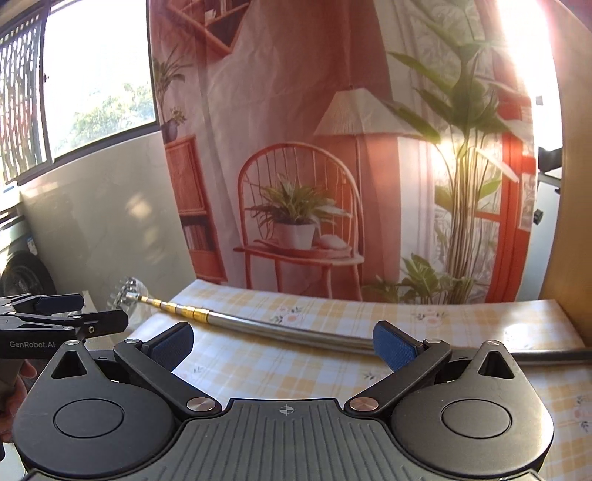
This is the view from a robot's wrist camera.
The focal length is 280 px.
How far from the camera would you say point (177,154) is? Measure in mm. No need to be exact.
935
What is the Euclidean distance between point (291,40) and point (187,219)? Measure in mm. No need to be exact.
760
Point (172,65) from point (177,154), distance? Measure in mm. No need to be exact.
357
What's the depth to point (358,214)? Measure in mm. No need to be exact.
745
Between point (358,214) and point (135,201), how far is it? Measure in mm. No need to be exact.
1045
From where this photo was taken, how far away is point (172,65)? Measure in mm. No need to be exact.
773
